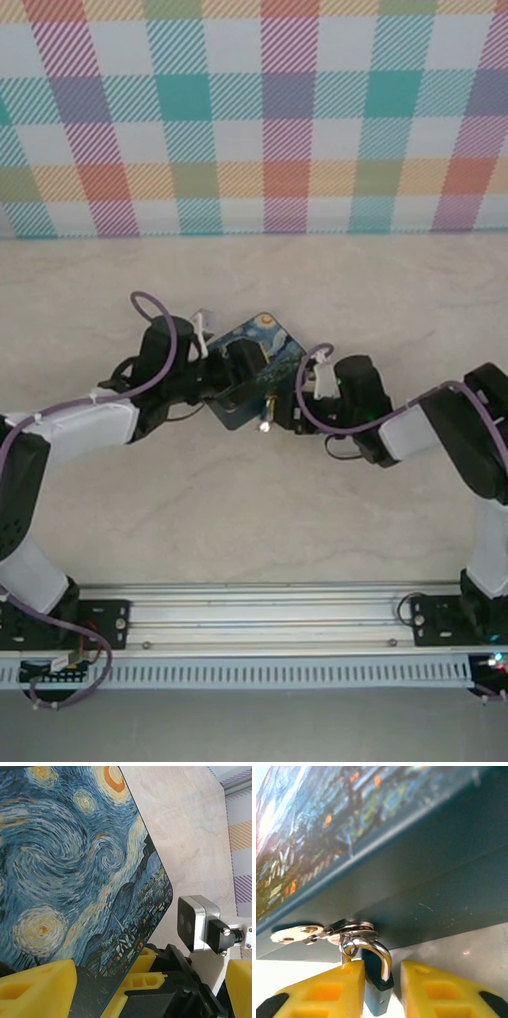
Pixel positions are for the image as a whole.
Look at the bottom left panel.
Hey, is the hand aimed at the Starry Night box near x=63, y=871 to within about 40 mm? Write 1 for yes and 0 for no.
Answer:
0
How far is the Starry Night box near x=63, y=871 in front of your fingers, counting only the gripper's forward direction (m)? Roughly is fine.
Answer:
Approximately 0.03 m.
